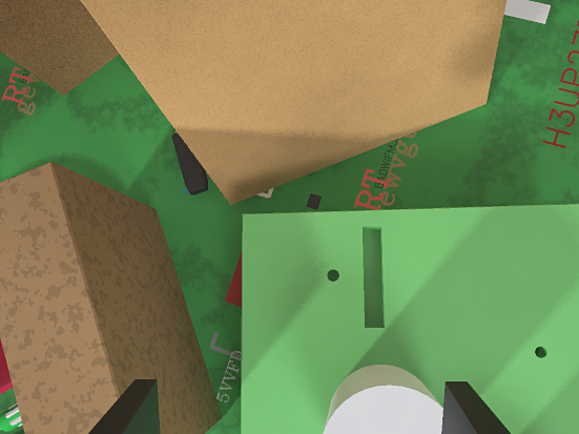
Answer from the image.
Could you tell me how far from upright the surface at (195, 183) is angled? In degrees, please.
85
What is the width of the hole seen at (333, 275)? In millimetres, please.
6
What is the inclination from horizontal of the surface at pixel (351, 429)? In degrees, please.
0
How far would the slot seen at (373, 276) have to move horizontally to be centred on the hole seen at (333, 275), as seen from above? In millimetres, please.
20
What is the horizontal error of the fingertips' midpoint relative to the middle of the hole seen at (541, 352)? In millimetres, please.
107
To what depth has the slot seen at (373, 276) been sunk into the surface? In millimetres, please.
12
